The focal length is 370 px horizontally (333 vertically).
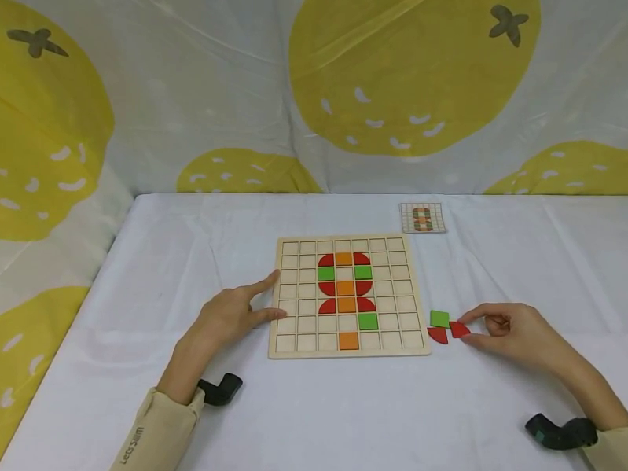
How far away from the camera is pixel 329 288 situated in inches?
22.98

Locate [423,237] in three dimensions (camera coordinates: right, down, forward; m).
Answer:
(0.190, 0.004, 0.636)

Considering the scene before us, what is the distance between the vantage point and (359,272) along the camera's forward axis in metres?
0.597

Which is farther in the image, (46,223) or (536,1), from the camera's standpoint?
(46,223)

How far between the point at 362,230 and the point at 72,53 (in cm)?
51.6

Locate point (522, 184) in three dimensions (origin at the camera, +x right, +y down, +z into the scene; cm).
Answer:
(38.5, -10.5, 67.1)

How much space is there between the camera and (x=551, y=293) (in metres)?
0.556

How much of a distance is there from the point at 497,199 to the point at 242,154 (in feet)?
1.551

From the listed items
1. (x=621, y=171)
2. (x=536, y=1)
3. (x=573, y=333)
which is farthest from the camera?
(x=621, y=171)

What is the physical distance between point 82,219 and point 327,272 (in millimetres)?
403

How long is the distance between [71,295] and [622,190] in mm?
955

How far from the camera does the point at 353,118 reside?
21.83 inches

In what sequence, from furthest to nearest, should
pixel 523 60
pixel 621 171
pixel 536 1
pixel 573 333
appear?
pixel 621 171 > pixel 573 333 > pixel 523 60 > pixel 536 1

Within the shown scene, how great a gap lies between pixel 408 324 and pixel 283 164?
360mm

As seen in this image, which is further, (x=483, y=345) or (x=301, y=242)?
(x=301, y=242)

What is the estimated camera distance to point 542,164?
0.624 meters

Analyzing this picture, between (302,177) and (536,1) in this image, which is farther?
(302,177)

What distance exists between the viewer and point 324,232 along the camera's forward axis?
2.130 ft

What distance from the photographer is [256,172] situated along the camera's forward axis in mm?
665

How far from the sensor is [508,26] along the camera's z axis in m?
0.436

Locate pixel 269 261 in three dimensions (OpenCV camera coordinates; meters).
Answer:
(-0.074, 0.047, 0.622)

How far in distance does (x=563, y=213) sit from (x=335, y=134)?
435 millimetres

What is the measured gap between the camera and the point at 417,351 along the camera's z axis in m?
0.515
